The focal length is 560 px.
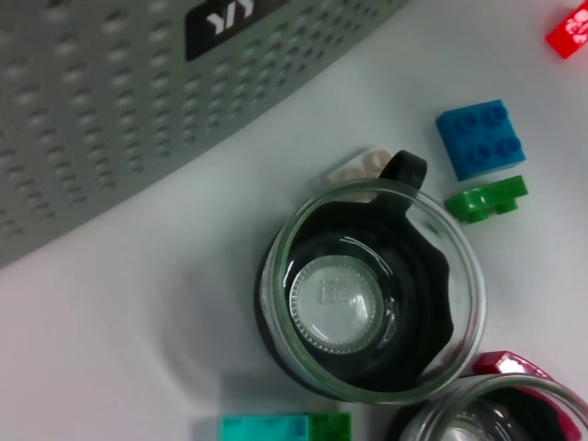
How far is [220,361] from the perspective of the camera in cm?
21.0

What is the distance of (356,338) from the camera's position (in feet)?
0.734

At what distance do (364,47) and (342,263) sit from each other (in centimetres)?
10.3

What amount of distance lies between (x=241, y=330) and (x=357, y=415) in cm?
5.6

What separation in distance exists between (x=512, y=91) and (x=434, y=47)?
0.144 ft

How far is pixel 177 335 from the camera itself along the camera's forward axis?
8.21 inches

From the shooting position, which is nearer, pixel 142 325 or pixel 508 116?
pixel 142 325

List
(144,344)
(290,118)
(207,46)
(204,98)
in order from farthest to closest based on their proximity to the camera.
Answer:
(290,118) → (144,344) → (204,98) → (207,46)

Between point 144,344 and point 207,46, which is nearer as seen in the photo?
point 207,46

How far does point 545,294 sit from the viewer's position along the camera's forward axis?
249 mm

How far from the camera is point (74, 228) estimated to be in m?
0.206

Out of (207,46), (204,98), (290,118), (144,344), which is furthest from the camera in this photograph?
(290,118)

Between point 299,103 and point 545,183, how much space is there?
122 millimetres

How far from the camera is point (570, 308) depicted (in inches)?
9.85

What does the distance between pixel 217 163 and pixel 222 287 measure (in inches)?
2.01

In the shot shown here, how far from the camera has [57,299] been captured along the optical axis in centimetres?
20.2

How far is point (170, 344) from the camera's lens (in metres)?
0.207

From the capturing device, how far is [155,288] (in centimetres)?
21.1

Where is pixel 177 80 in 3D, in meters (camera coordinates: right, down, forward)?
(-0.030, -0.039, 0.151)

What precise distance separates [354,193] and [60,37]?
0.121 meters

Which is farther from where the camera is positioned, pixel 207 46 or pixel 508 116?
pixel 508 116

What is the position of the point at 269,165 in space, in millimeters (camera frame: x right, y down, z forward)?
(-8, -24, 234)

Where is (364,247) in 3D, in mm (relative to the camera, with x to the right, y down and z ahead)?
(31, 10, 227)
